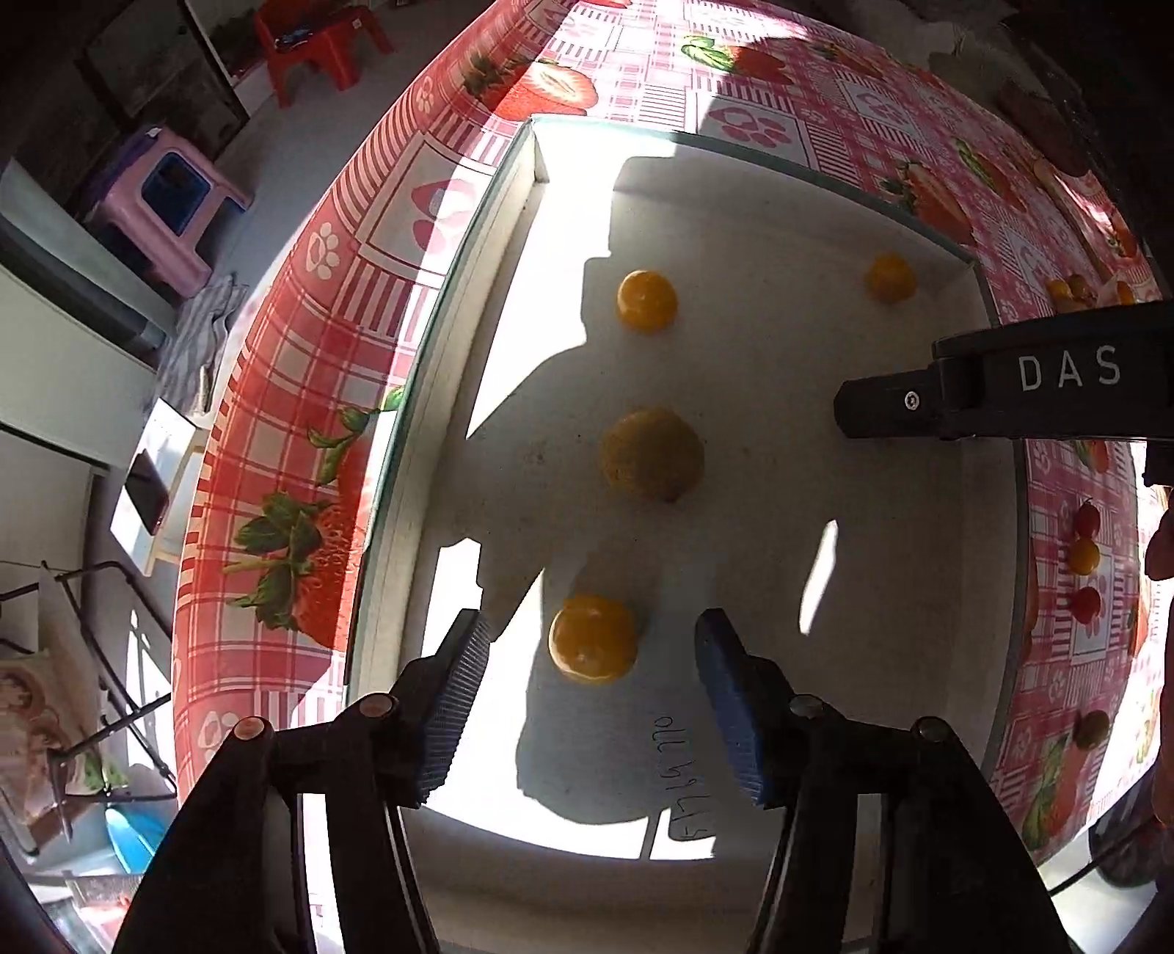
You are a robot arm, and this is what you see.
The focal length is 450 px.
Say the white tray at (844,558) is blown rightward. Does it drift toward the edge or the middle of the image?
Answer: The edge.
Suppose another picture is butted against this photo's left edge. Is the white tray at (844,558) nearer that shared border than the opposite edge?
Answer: No.
